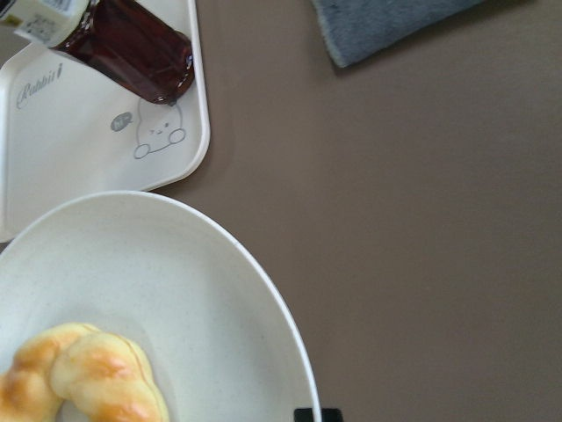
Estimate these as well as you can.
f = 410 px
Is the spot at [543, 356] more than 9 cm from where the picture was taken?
Yep
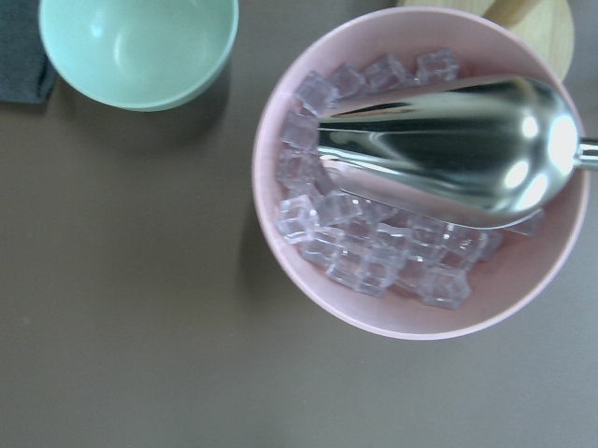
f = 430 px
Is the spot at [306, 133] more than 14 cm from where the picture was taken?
Yep
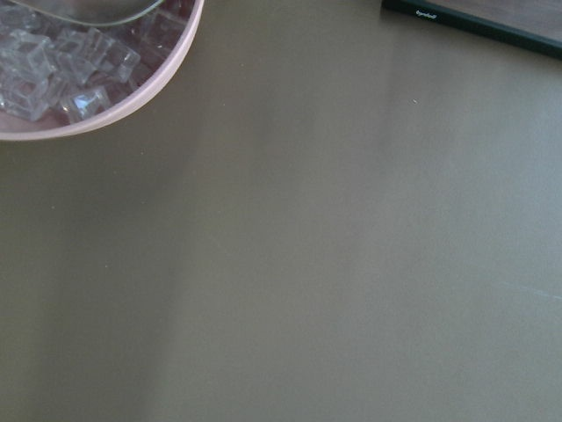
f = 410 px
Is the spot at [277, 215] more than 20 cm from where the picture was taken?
Yep
